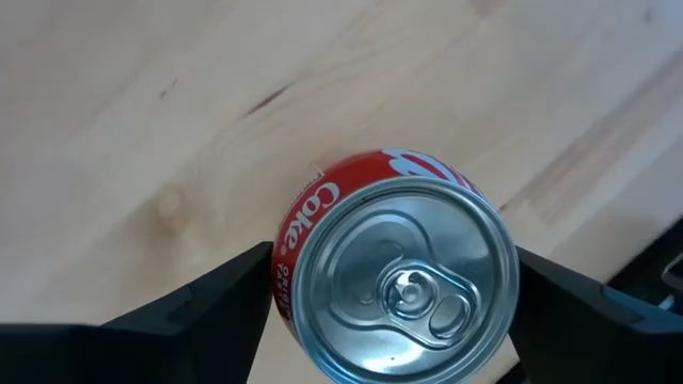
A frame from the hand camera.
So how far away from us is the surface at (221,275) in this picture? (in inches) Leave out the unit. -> 3.2
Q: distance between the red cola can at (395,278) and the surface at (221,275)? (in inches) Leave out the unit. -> 1.6
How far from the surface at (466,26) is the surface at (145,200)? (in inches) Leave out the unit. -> 8.0
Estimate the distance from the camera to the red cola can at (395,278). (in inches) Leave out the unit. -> 3.3
